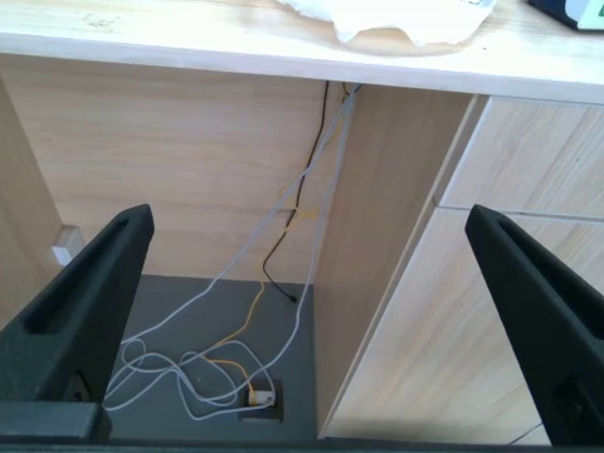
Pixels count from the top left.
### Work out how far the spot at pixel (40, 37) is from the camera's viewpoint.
Around 27 centimeters.

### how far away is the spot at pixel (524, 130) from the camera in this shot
Around 35 centimeters.

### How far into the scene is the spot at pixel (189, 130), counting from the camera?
Around 97 centimeters.

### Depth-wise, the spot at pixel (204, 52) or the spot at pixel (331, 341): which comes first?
The spot at pixel (204, 52).

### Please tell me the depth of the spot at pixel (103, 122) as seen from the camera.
Around 96 centimeters.

